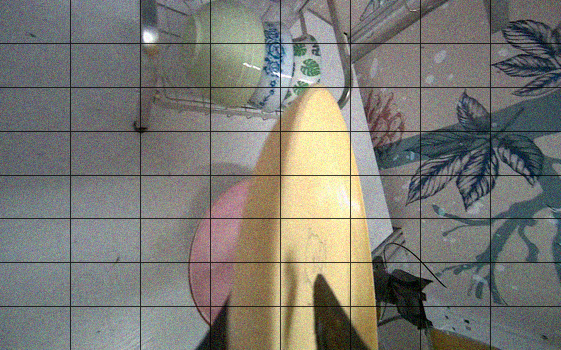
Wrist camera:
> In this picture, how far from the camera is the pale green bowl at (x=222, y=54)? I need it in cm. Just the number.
20.8
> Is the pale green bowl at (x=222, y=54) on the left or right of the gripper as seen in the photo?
left
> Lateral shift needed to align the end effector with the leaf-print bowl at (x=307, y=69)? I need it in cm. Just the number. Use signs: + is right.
4.4
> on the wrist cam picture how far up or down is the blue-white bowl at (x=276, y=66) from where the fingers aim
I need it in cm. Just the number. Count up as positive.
8.6
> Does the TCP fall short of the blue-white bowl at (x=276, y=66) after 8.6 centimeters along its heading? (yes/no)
yes
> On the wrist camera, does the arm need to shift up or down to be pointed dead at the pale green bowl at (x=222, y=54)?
up
